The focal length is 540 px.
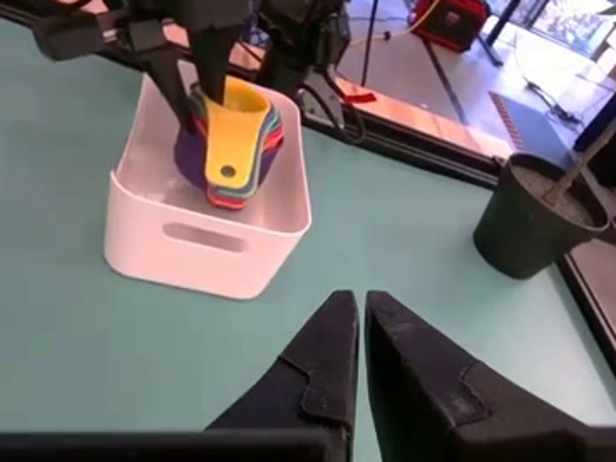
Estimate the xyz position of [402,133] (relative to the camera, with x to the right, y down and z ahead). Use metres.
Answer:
(0.121, -0.125, 0.691)

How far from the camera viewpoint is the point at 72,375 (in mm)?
326

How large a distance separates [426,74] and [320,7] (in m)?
2.74

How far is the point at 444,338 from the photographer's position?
0.270ft

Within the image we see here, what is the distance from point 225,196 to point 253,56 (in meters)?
0.36

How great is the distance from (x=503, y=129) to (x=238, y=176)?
113.22 inches

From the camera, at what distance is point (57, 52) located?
319mm

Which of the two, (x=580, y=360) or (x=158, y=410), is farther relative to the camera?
(x=580, y=360)

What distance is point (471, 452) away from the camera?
0.174ft

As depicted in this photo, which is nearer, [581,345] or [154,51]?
[154,51]

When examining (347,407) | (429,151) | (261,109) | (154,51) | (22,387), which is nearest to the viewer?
(347,407)

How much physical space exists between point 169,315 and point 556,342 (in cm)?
37.5

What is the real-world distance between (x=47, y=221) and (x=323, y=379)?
1.255 ft

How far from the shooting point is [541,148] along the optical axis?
3005 mm

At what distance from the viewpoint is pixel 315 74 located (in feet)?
2.02

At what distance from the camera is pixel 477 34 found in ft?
11.52

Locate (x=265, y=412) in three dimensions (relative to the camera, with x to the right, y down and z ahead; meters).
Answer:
(-0.005, 0.020, 0.062)

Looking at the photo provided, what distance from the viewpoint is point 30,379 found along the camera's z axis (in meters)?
0.32

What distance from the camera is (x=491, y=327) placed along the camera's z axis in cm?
50.8

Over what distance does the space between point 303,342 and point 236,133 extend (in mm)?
313

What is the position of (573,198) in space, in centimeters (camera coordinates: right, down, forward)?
(28.3, -3.5, 57.2)

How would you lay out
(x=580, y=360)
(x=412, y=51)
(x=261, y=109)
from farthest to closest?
1. (x=412, y=51)
2. (x=580, y=360)
3. (x=261, y=109)

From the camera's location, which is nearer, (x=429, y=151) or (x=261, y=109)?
(x=261, y=109)
